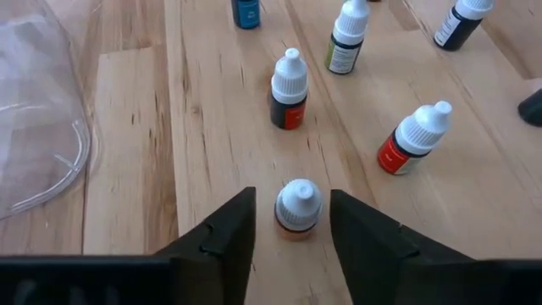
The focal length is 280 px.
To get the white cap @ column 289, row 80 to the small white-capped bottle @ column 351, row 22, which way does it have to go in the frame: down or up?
up
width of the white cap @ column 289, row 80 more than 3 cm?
no
